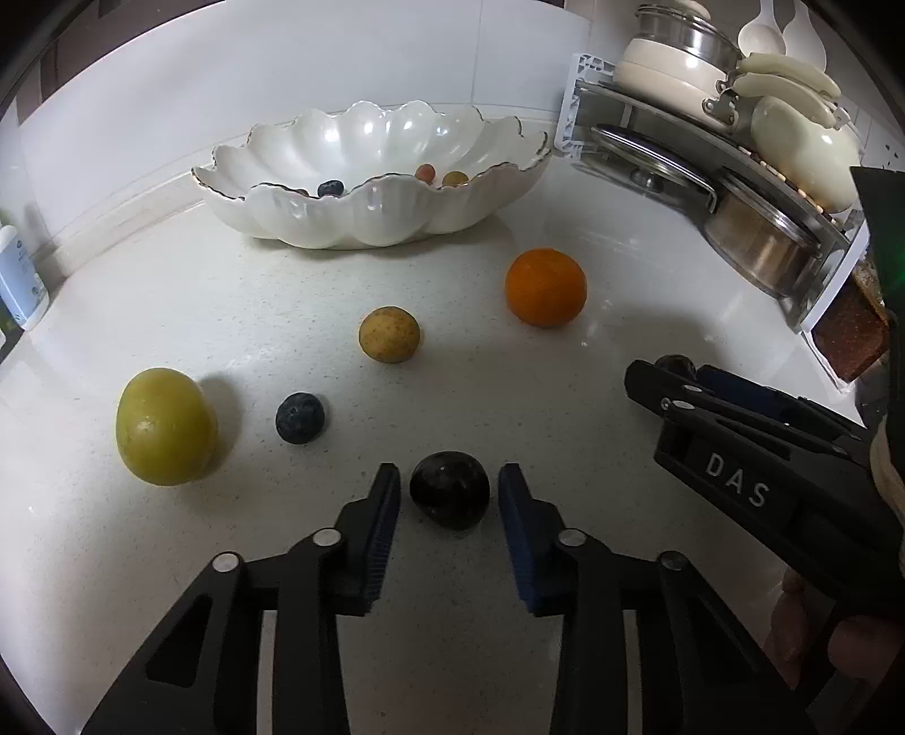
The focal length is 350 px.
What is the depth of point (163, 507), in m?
0.109
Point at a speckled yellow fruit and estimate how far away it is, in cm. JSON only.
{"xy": [389, 334], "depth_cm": 14.9}
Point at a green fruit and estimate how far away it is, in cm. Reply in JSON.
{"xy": [166, 426], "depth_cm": 9.4}
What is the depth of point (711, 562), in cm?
10.9
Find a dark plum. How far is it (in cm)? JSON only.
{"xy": [450, 489], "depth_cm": 10.5}
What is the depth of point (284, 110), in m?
0.266
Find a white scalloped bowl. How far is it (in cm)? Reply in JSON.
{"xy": [374, 215], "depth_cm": 16.1}
